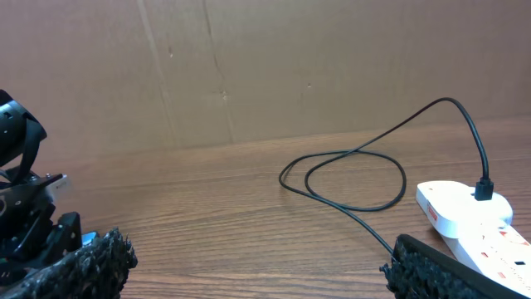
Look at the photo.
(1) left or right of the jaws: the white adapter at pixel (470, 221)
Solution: Right
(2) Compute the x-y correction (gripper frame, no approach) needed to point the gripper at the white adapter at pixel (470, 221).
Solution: 0.207 m to the right, 0.106 m down
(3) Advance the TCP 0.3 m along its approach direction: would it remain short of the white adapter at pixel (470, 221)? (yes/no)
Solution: No
